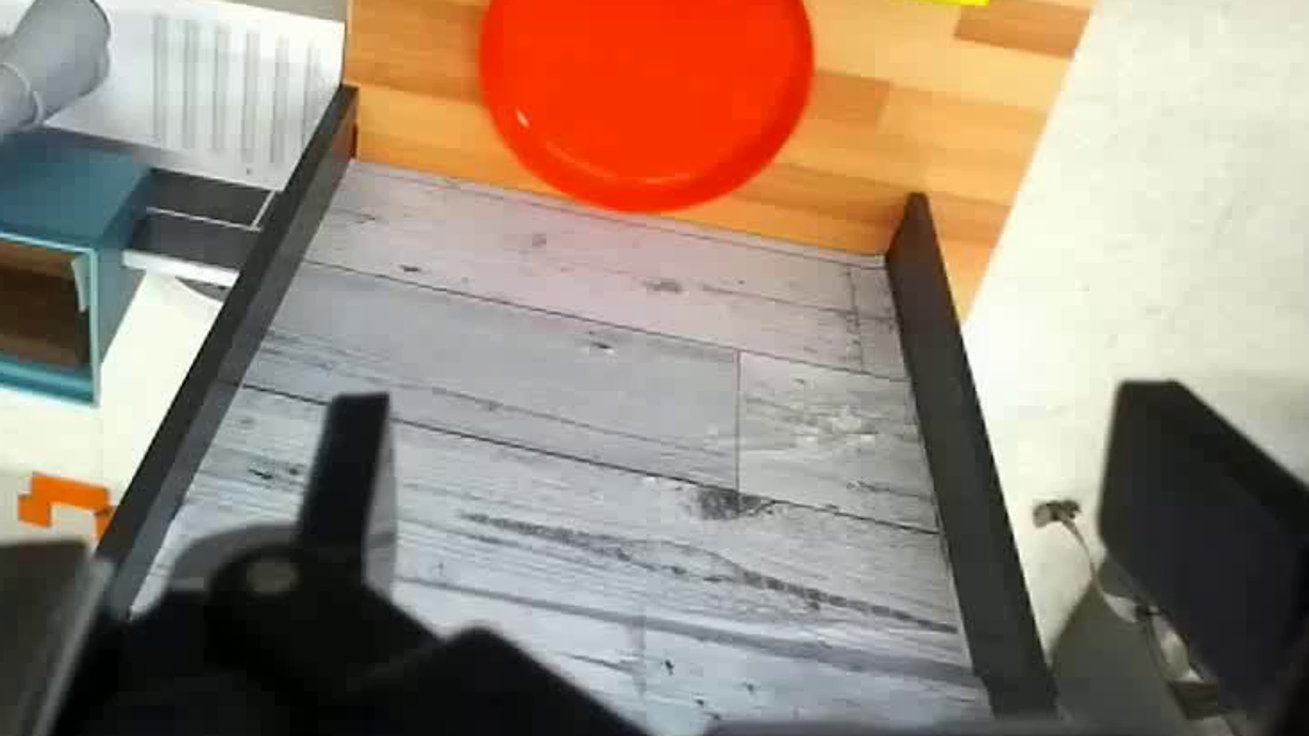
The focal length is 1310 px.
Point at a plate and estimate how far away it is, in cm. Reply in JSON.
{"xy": [647, 54], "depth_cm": 73.6}
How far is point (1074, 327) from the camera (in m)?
1.35
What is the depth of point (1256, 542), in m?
0.13
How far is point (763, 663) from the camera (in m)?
0.51
